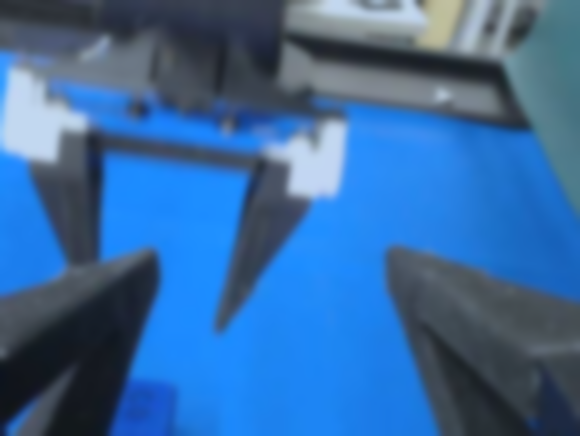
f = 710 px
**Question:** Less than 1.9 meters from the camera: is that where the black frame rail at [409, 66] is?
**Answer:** Yes.

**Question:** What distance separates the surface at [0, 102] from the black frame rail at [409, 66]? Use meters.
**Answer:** 0.490 meters.

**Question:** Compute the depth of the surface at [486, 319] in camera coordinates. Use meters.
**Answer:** 0.102 meters.

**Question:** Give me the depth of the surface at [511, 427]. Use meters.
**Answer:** 0.118 meters.

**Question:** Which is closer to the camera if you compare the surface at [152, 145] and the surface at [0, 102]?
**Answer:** The surface at [152, 145].

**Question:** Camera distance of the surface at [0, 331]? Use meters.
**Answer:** 0.096 meters.

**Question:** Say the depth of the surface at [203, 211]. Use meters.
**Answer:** 0.612 meters.

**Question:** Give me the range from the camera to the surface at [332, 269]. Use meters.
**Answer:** 0.584 meters.

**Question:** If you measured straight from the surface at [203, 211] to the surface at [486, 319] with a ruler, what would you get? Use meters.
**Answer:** 0.521 meters.

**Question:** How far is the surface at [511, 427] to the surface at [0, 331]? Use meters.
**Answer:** 0.081 meters.

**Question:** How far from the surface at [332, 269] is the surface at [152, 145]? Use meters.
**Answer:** 0.335 meters.

